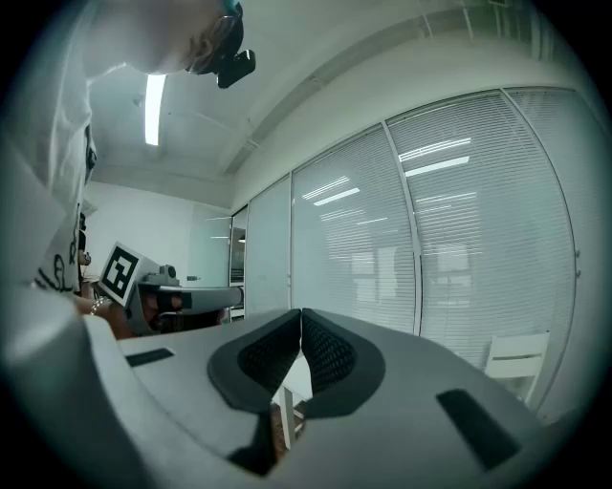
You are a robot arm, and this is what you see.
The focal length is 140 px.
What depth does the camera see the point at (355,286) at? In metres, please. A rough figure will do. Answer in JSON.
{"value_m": 0.96}

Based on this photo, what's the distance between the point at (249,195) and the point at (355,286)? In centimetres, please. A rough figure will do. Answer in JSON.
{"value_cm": 224}

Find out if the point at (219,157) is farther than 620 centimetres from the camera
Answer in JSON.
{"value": false}

